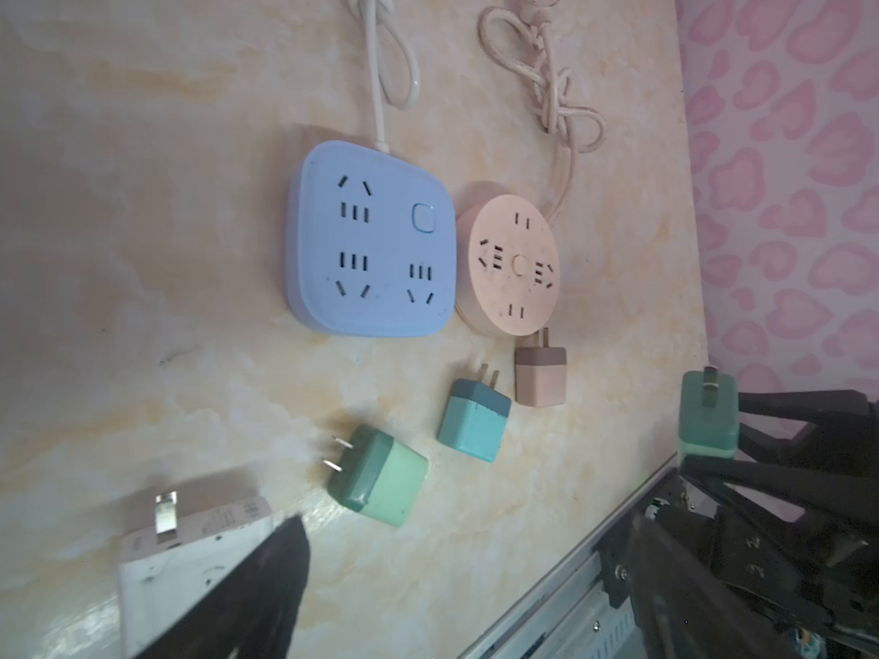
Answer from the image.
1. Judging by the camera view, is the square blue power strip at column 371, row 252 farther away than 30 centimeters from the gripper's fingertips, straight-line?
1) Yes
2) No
2
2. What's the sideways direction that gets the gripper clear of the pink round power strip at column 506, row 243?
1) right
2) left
2
